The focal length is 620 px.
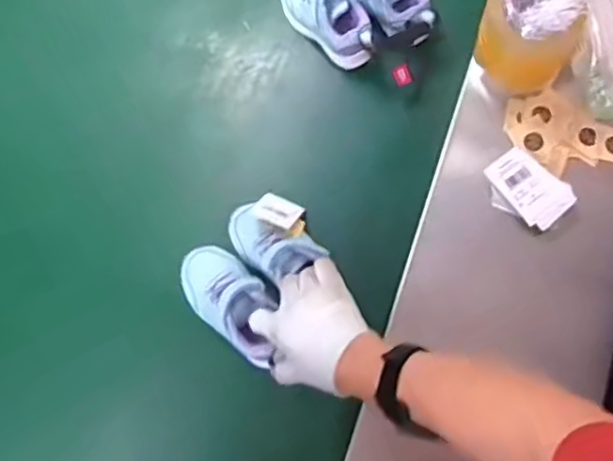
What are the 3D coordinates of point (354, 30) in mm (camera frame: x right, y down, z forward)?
(59, -237, 723)

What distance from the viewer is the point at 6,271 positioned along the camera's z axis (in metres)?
0.945

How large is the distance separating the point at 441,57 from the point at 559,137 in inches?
7.21

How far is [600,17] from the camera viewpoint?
2.041 feet

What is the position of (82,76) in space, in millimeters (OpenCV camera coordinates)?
(-354, -248, 1034)

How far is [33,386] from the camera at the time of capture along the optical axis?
96.0 cm

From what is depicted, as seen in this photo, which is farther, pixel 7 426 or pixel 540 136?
pixel 7 426

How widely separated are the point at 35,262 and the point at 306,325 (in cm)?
52.7

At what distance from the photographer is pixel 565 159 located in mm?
690

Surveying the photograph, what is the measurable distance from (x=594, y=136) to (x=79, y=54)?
0.797 m

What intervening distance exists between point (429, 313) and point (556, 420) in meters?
0.434

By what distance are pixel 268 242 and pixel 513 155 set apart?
29.2cm

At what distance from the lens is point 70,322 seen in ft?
3.242

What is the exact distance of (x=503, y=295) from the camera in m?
0.813

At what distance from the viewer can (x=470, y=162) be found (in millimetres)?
778

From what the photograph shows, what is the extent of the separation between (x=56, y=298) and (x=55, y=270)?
1.64 inches

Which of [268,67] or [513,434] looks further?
[268,67]

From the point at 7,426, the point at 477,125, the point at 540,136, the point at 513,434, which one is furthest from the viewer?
the point at 7,426

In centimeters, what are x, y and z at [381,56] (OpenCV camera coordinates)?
(9.3, -21.3, 74.7)

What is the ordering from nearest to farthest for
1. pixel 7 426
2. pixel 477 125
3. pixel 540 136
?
1. pixel 540 136
2. pixel 477 125
3. pixel 7 426

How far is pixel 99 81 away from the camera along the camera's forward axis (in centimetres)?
105.3

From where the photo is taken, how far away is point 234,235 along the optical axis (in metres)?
0.716

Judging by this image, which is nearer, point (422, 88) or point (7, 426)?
point (422, 88)
